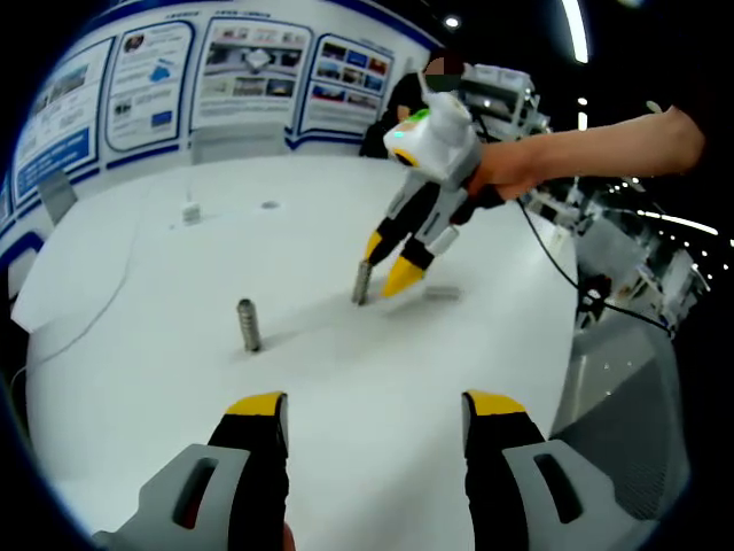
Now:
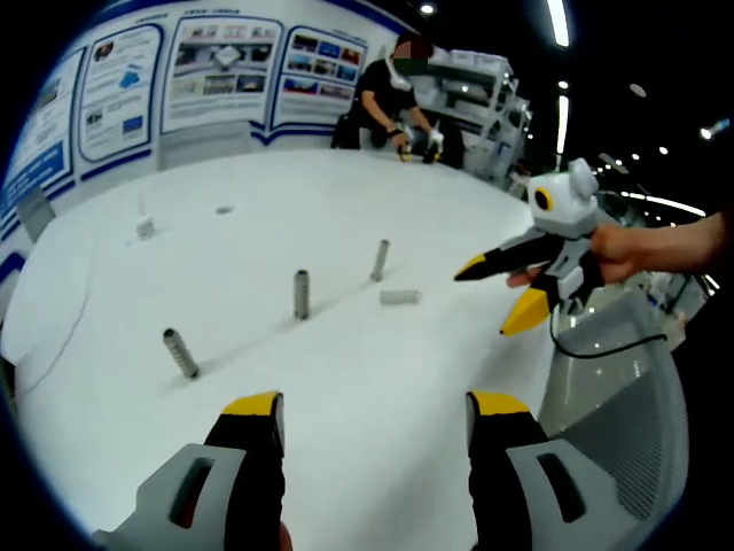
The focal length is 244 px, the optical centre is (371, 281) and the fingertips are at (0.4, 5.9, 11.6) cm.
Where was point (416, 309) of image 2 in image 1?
[457, 305]
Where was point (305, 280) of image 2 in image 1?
[369, 269]
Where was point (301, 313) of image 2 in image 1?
[358, 299]
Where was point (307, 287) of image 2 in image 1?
[367, 276]
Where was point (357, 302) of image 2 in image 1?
[406, 294]
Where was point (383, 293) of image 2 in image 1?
[429, 287]
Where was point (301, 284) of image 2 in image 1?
[363, 271]
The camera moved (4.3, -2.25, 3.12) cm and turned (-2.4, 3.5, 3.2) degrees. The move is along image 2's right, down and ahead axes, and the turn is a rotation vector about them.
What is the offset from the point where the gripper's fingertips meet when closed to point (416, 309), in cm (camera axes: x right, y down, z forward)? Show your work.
Match in image 1: (457, 305)
Lens distortion: too large to triangulate
Depth ≈ 30.1 cm
Right of the camera = (x − centre x) × depth ÷ focal length = (416 − 371) × 30.1 ÷ 244 = 5.6 cm
Down from the camera = (y − centre y) × depth ÷ focal length = (309 − 281) × 30.1 ÷ 244 = 3.5 cm
Offset = (right, down, depth) − fingertips = (5.6, 3.5, 30.1) − (0.4, 5.9, 11.6) = (5.2, -2.4, 18.5) cm
Would closing now pinch that exact spot? no
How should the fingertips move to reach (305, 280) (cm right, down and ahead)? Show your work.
Match in image 1: (369, 269)
Lens distortion: small
Without the rotation = (369, 269) rotated by (2.4, -3.5, -3.2) degrees = (353, 259)
Disparity in x = 353 − 305 = 48 px
Pixels from centre = 353 − 371 = -18 px
Depth = (focal length × move right − pixels from centre × move ahead) ÷ disparity = (244 × 4.3 − (-18) × 3.12) ÷ 48 = (1049.2 − (-56.16)) ÷ 48 = 1105.36 ÷ 48 = 23.0 cm
Right of the camera ≈ -6.4 cm
Down from the camera ≈ -0.1 cm
Offset = (right, down, depth) − fingertips = (-6.4, -0.1, 23.0) − (0.4, 5.9, 11.6) = (-6.8, -6.0, 11.4) cm
Would closing now pinch that exact spot? no
